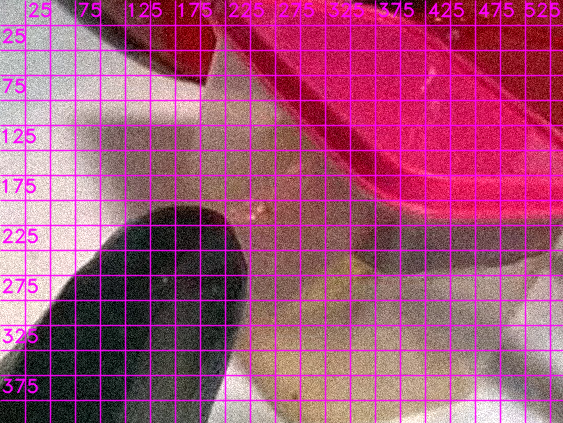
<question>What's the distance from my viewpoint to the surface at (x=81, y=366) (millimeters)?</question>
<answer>70</answer>
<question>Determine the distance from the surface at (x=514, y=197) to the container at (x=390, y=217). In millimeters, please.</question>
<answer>27</answer>
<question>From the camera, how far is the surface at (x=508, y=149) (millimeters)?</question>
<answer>176</answer>
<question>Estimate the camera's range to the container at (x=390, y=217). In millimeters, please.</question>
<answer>157</answer>
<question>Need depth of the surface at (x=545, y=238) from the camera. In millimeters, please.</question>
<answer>179</answer>
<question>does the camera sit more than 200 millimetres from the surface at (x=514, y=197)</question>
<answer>No</answer>
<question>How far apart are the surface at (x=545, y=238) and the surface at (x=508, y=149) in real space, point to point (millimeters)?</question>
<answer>22</answer>
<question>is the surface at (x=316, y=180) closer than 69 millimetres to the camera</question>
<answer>No</answer>
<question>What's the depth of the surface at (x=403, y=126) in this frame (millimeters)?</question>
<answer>170</answer>
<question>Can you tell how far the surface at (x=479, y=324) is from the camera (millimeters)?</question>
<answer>189</answer>
